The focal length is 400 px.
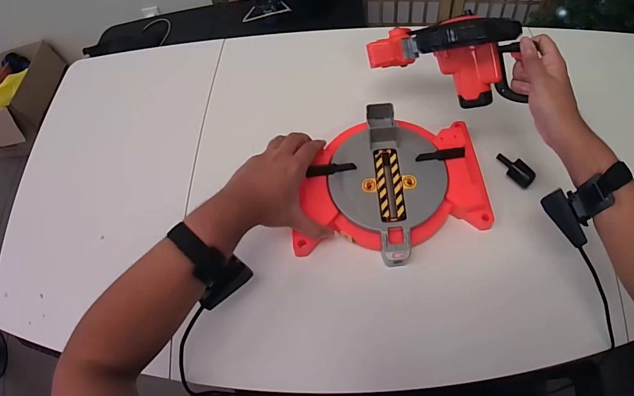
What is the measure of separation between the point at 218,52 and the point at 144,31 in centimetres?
76.6

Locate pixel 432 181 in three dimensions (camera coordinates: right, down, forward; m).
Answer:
(0.144, -0.019, 0.482)

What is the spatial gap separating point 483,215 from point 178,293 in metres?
0.369

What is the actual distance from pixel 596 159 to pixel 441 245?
22.7 centimetres

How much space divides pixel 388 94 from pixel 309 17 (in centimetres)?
71.1

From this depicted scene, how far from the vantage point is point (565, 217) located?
0.370 meters

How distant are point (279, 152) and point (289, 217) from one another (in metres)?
0.078

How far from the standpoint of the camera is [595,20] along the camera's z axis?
86.0 centimetres

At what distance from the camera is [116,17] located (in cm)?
130.4

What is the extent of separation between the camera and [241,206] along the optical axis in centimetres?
40.7

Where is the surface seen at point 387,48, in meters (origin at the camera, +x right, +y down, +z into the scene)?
(0.091, -0.193, 0.480)

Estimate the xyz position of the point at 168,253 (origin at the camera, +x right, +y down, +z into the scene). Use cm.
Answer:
(-14.5, 5.8, 36.6)

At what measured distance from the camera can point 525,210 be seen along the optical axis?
0.488 m

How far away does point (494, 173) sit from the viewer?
51.2 cm

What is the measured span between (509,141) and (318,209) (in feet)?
0.964

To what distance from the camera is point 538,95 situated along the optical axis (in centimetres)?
35.6

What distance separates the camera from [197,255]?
0.381m

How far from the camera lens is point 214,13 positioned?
50.74 inches
